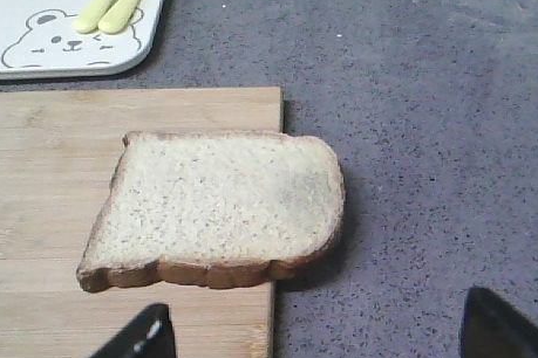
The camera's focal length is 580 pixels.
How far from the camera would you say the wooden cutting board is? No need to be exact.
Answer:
about 388 mm
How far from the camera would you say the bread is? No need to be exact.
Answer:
about 328 mm
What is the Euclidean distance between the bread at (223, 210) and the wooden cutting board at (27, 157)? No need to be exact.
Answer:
about 155 mm
